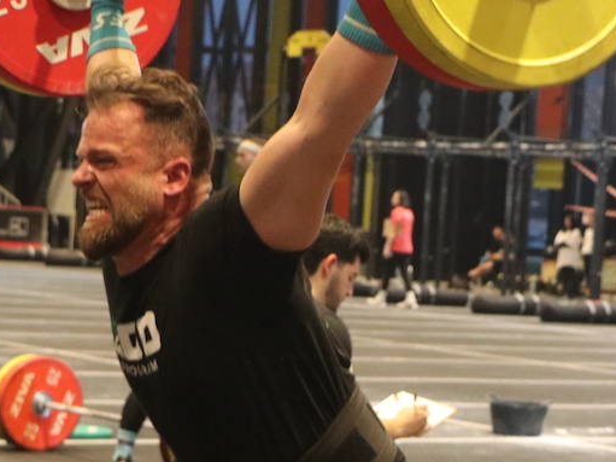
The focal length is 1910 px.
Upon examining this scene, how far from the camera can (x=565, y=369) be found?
13.5 meters

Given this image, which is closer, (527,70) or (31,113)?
(527,70)

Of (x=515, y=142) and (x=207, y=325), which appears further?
(x=515, y=142)

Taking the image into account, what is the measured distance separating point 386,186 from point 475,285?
2.81 metres

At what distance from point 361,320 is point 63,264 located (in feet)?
28.0

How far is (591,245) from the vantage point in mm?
22015

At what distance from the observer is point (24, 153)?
29996 millimetres

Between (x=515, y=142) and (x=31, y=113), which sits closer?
(x=515, y=142)

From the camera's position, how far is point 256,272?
8.24 feet

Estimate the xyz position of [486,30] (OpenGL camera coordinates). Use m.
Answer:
(0.23, 0.26, -2.44)

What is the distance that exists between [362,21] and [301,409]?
555mm

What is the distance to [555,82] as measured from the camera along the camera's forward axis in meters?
2.54

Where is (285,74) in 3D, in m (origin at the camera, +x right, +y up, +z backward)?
(-0.33, 2.29, -28.00)

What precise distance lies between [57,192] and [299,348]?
89.5 ft

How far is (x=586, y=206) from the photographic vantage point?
24.1 metres

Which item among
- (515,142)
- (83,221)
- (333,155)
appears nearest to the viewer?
(333,155)

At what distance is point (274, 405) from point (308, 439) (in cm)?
7

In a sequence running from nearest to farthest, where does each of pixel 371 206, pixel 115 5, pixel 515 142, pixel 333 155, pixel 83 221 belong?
pixel 333 155 → pixel 83 221 → pixel 115 5 → pixel 515 142 → pixel 371 206

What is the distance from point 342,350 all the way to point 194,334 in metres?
1.01

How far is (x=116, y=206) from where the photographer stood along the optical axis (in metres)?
2.71

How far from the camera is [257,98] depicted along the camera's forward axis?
1121 inches

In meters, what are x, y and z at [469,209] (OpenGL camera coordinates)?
(2.24, 0.30, -26.41)

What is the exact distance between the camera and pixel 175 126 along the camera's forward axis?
277 cm
